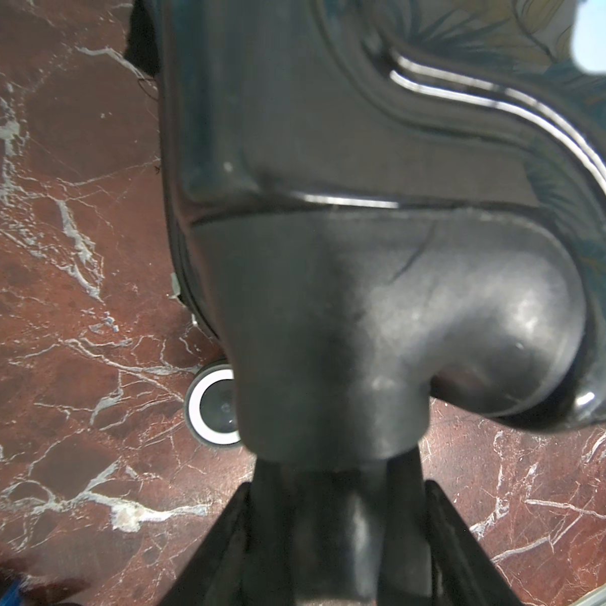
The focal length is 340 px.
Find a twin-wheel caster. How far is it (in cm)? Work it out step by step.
Position in the image: (208, 402)
Endpoints: (205, 366), (214, 446)
Apparent size = √((214 − 205)² + (446 − 366)²) = 81 px
True size ≈ 5.6 cm
Depth = focal length × true size / apparent size = 340 × 5.6 / 81 = 23.5 cm
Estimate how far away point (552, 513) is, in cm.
38.9
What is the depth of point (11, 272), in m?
0.22
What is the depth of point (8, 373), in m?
0.23
